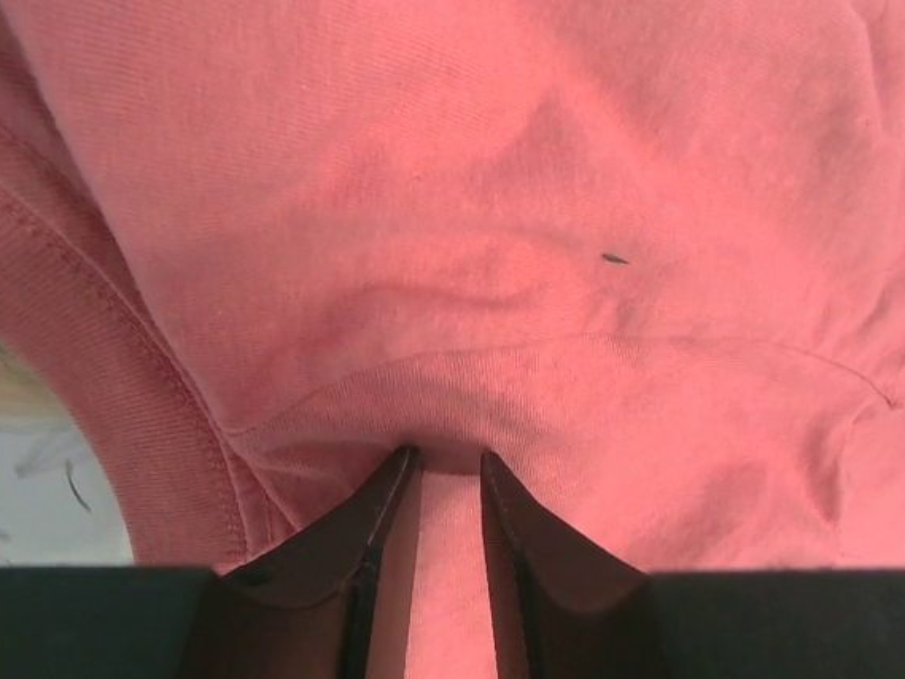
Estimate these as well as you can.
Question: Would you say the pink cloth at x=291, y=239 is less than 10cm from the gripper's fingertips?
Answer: Yep.

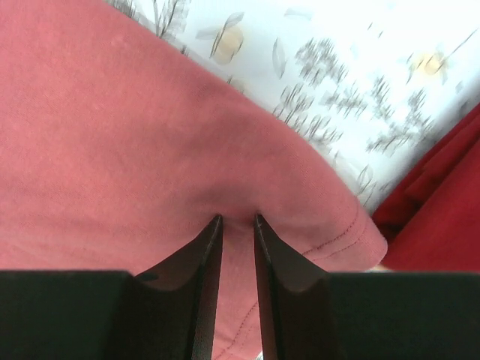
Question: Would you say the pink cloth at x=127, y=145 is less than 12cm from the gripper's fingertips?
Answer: Yep.

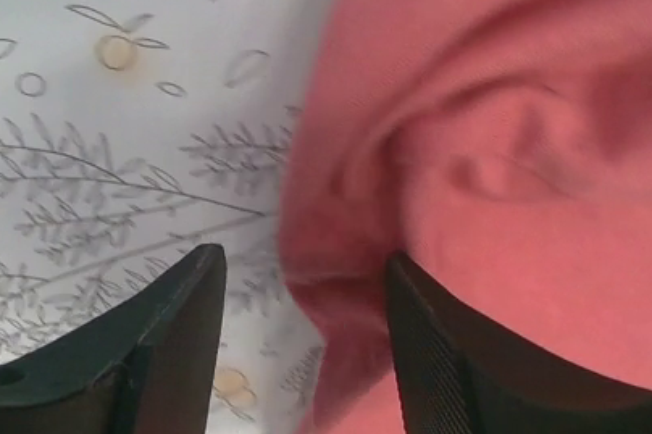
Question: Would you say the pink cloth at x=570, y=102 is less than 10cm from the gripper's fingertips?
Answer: Yep.

